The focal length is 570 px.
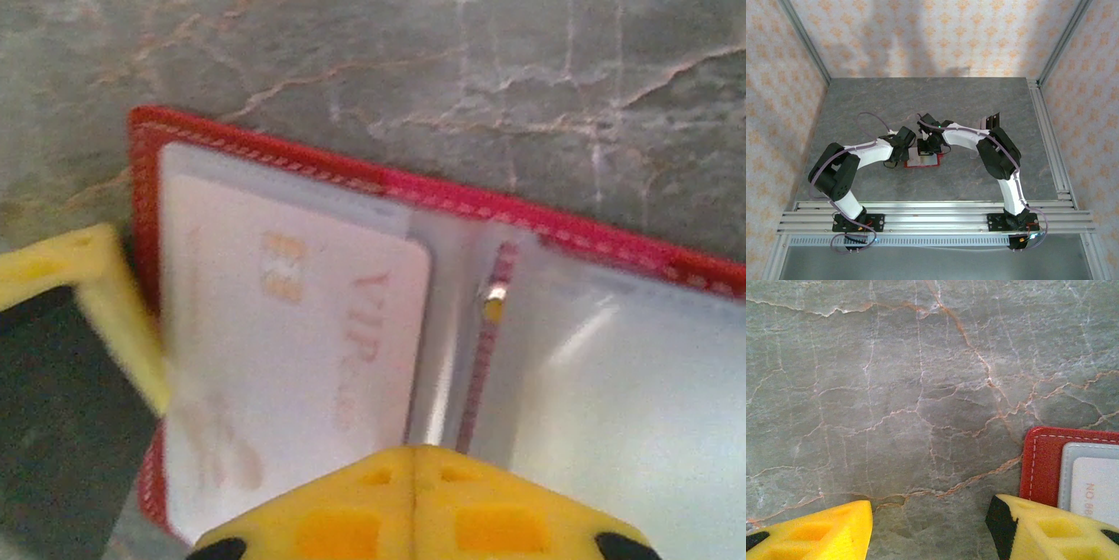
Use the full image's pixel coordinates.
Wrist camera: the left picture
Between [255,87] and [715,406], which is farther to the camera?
[255,87]

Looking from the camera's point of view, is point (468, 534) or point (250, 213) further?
point (250, 213)

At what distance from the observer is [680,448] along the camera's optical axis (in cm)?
7.8

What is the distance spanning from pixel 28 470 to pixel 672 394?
9.7cm

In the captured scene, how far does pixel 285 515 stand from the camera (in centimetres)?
7.1

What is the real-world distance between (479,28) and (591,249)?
35 millimetres

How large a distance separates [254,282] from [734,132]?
0.266 feet

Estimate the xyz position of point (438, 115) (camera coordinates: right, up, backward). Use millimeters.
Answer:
(10, 25, -84)

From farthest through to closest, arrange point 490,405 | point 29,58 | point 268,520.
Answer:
point 29,58 > point 490,405 > point 268,520

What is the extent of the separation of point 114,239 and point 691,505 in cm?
11.7

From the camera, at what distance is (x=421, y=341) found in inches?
3.71

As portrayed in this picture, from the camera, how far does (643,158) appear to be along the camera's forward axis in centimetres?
7.1

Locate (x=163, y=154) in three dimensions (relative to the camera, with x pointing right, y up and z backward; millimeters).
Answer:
(-40, 24, -111)

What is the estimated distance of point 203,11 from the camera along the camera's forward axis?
0.328 ft

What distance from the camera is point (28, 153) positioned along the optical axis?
0.14m

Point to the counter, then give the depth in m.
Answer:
(380, 18), 0.084 m

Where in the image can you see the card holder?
(642, 255)

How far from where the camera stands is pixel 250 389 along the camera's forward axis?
117 millimetres

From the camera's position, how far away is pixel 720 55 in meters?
0.06

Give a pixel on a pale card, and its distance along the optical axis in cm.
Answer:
(310, 336), 10.5 cm
